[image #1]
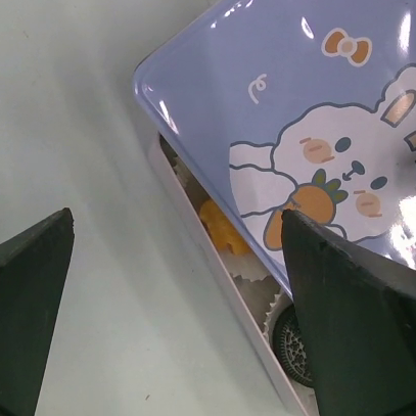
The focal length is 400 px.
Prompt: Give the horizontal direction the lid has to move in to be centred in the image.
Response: left

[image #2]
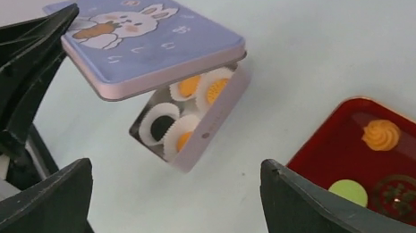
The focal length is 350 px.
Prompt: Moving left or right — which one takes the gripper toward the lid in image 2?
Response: left

